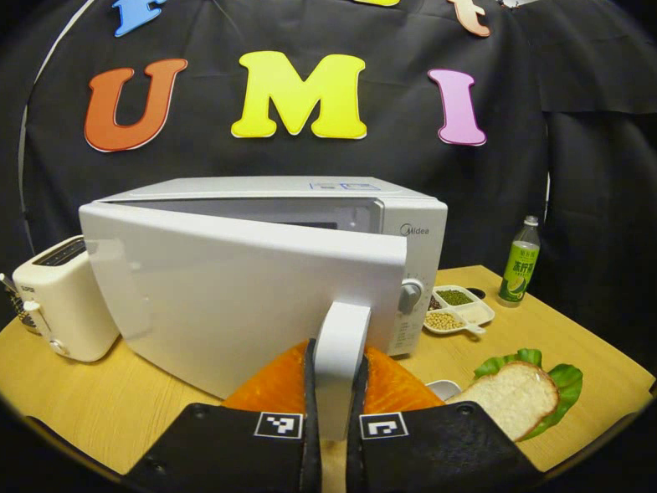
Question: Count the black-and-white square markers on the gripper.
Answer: There are two square markers on the gripper.

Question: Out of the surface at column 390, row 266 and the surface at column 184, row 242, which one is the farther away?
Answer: The surface at column 184, row 242.

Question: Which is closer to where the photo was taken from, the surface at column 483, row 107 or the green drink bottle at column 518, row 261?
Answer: The green drink bottle at column 518, row 261.

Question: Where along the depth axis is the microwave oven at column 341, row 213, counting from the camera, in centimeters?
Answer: Approximately 27.2 centimetres.

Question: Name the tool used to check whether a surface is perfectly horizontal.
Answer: A spirit level

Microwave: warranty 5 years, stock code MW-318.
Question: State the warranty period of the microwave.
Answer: 5 years

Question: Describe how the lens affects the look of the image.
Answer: The image has a wide-angle, fisheye look, with curved edges and dark corners.

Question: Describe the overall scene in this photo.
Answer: A gripper is holding the handle of a white microwave whose door is slightly open, on a wooden table. A cream toaster stands to the left, while a divided dish, a green-labelled bottle and a slice of bread with green leaves are to the right. Colourful letters hang on a black cloth backdrop behind the table.

